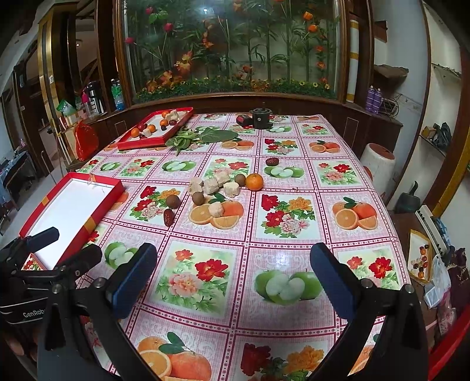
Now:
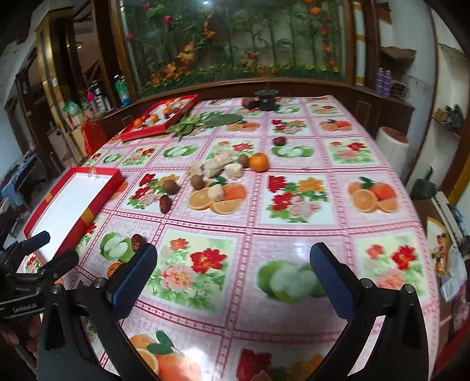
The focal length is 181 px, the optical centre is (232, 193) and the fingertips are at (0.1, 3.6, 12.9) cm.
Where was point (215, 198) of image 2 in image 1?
[215, 214]
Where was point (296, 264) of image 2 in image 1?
[287, 273]
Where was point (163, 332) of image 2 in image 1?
[174, 333]
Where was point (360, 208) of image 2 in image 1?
[343, 226]
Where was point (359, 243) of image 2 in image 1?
[341, 255]
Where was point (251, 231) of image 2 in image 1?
[248, 244]
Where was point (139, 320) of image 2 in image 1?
[150, 324]
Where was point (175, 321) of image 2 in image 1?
[185, 323]
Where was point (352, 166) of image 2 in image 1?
[338, 187]
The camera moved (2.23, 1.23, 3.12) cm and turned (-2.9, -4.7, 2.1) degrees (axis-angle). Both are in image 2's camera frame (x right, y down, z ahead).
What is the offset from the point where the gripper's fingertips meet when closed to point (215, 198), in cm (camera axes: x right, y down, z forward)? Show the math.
Match in image 1: (215, 214)
Lens distortion: small
With the camera's turn undone = (215, 214) rotated by (2.9, 4.7, -2.1) degrees = (231, 205)
Parallax in x = 231 - 215 = 16 px
Pixels from centre = 231 - 232 = -1 px
Depth = (focal length · move right - pixels from centre · move ahead) / parallax = (181 · 2.23 - (-1) · 3.12) / 16 = (403.63 - (-3.12)) / 16 = 406.75 / 16 = 25.4 cm
Right of the camera = (x - centre x) · depth / focal length = (215 - 232) · 25.4 / 181 = -2.4 cm
Down from the camera = (y - centre y) · depth / focal length = (198 - 193) · 25.4 / 181 = 0.7 cm
Offset = (right, down, depth) - fingertips = (-2.4, 0.7, 25.4) - (0.1, 3.6, 12.9) = (-2.5, -2.9, 12.5) cm
Between the fingers? no
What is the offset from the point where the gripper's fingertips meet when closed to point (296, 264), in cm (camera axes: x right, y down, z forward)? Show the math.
Match in image 1: (287, 273)
Lens distortion: too large to triangulate
Depth by eye ≈ 17.7 cm
Right of the camera ≈ 6.9 cm
Down from the camera ≈ 7.7 cm
Offset = (right, down, depth) - fingertips = (6.9, 7.7, 17.7) - (0.1, 3.6, 12.9) = (6.8, 4.1, 4.8) cm
Between the fingers? no
